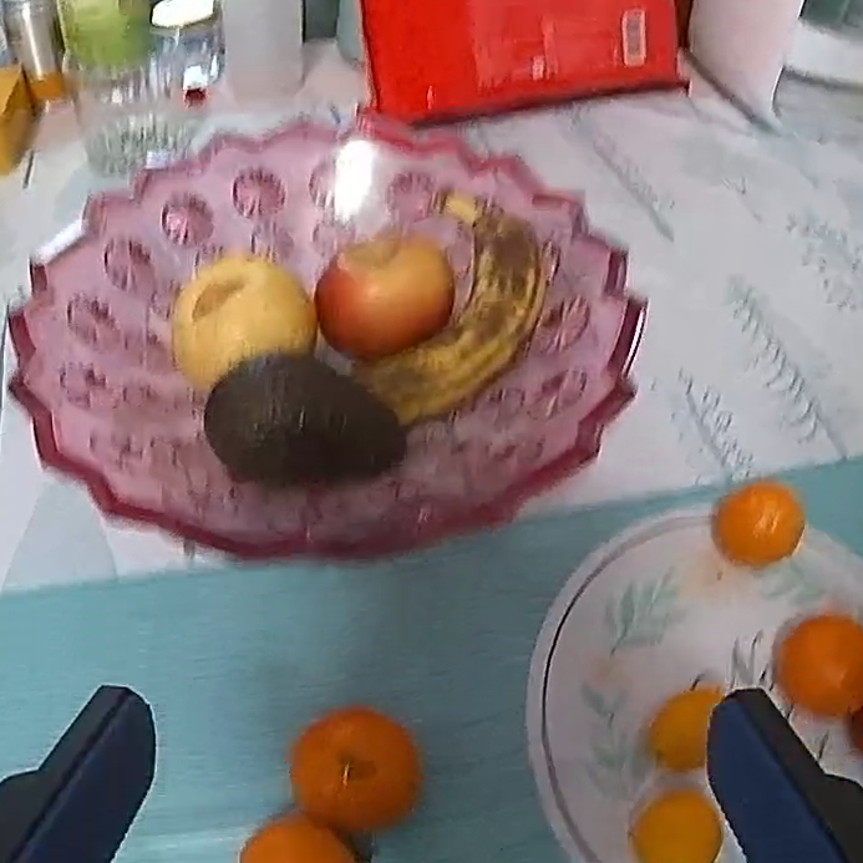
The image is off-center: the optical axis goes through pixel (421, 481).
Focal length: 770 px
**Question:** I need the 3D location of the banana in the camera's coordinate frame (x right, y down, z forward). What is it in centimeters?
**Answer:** (3.0, -6.4, 33.2)

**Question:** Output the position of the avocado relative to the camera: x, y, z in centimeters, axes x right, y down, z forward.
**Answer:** (-4.5, -2.7, 28.6)

